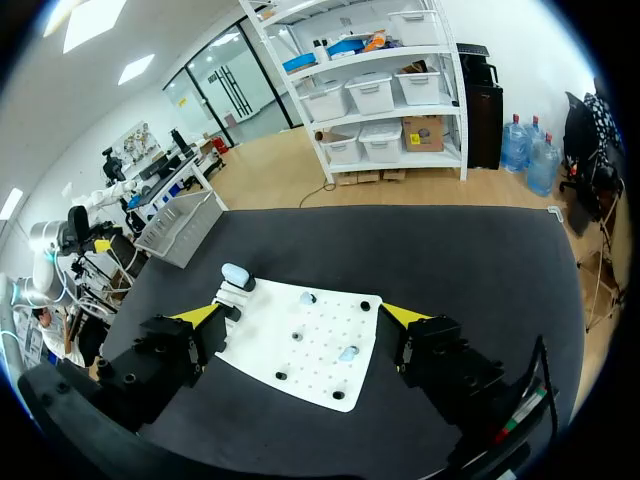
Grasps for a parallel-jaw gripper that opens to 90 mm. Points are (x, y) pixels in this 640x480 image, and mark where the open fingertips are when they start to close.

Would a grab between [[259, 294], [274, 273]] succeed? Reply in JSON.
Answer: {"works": false, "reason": "misses"}

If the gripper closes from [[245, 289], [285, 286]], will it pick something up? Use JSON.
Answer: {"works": false, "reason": "finger_hits_object"}

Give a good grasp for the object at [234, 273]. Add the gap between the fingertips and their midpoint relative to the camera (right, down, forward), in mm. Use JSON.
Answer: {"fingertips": [[226, 281], [260, 279]], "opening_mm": 75, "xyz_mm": [-112, 81, 345]}

